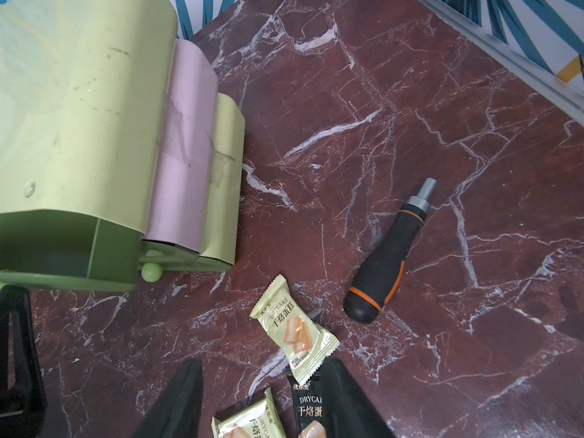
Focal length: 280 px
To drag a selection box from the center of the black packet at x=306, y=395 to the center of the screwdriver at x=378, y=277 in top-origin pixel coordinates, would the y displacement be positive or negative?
Negative.

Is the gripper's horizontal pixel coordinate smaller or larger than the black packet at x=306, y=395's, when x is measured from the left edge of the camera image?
Smaller.

